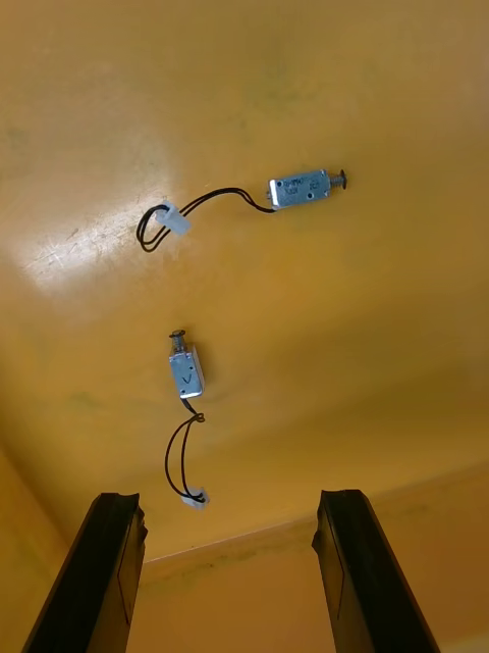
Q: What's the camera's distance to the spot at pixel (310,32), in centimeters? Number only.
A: 13.7
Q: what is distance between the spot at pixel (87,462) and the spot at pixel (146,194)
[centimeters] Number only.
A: 13.1
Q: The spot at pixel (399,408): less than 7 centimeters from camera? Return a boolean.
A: false
